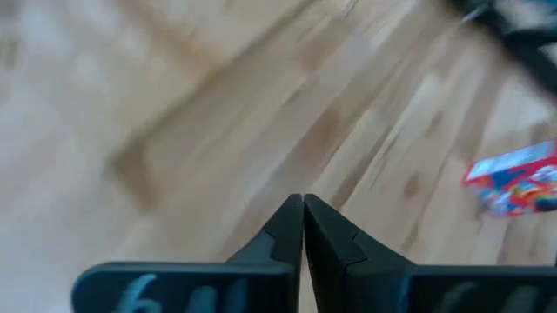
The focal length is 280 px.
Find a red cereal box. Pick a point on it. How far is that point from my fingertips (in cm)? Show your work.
Where the fingertips would meet: at (306, 208), depth: about 11.0 cm
Red cereal box: at (511, 179), depth: about 35.0 cm
Forward = object depth - fingertip depth = 35.0 - 11.0 = 24.0 cm
Right of the fingertips: about 28.0 cm
Down from the fingertips: about 0.7 cm
Total distance = sqrt(forward^2 + right^2 + down^2) = sqrt(24.0^2 + 28.0^2 + 0.7^2) = 36.9 cm
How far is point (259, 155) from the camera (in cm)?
31.3
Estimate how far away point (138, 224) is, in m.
0.254
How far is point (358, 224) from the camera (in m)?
0.327
